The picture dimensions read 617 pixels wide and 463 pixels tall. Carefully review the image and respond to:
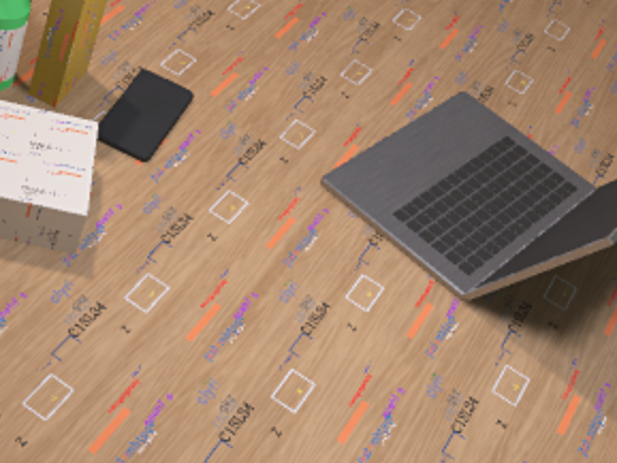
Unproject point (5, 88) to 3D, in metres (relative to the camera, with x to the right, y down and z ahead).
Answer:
(-0.351, -0.166, 1.443)

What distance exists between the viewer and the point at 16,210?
4.123 ft

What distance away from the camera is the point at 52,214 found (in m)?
1.26

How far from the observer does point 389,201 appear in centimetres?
151.9

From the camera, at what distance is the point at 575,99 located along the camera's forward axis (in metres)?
1.83

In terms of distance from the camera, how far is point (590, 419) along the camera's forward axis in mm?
1401

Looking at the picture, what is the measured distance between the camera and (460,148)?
5.373 ft

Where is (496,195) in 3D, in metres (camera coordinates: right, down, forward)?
(0.224, -0.045, 1.595)

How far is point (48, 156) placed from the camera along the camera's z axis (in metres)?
1.30

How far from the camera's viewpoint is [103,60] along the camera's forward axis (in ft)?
5.06

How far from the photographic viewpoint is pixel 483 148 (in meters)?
1.65

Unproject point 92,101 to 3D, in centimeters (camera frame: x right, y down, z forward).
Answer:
(-25.4, -15.4, 148.2)
